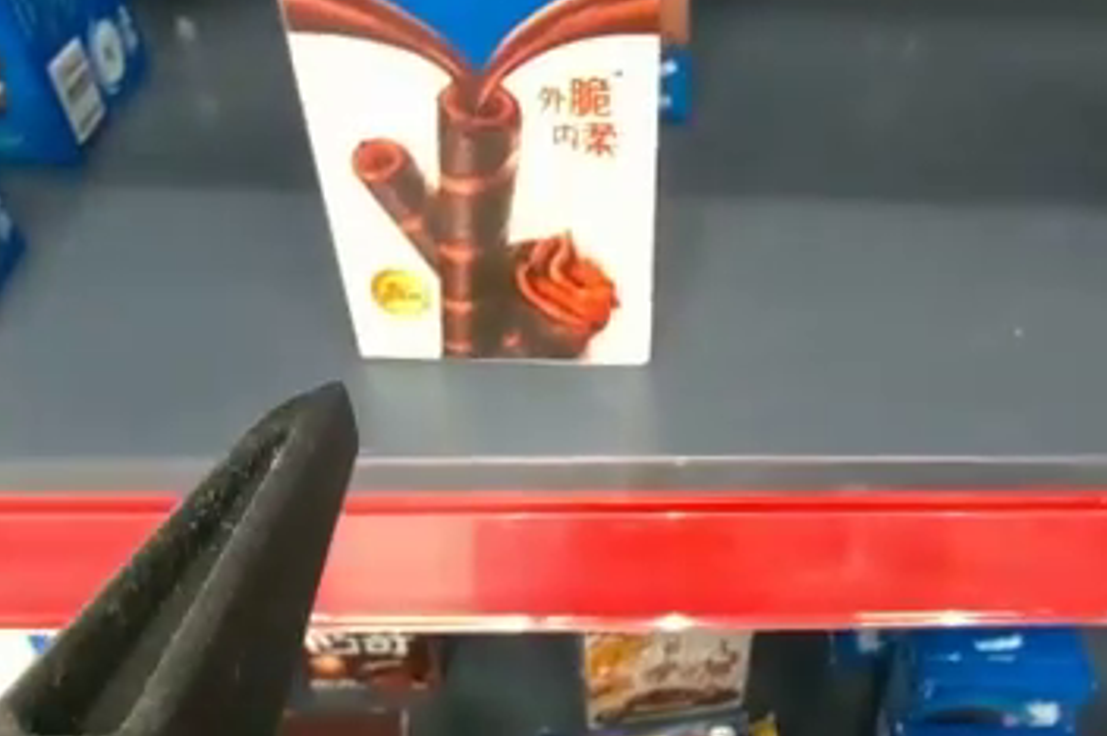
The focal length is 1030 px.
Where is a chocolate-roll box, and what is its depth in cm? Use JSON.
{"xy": [473, 7], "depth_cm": 21.3}
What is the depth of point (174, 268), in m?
0.304
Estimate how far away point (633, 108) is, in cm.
22.9
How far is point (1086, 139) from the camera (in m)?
0.362
